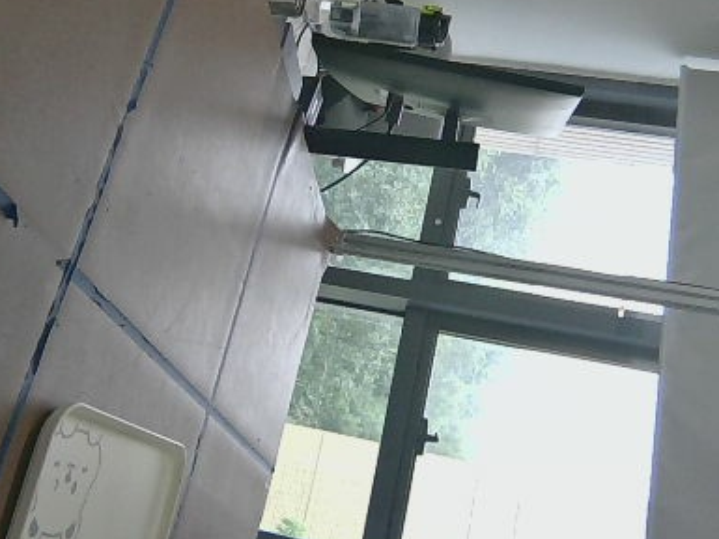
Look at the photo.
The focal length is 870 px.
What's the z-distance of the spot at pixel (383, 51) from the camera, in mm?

1007 mm.

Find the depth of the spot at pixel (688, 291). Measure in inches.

54.0 in.

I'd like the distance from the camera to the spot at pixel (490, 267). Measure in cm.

140.4 cm.

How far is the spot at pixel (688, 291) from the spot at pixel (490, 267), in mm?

300 mm.

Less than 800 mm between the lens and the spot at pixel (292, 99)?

Nope.

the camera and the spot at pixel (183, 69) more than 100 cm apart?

Nope.

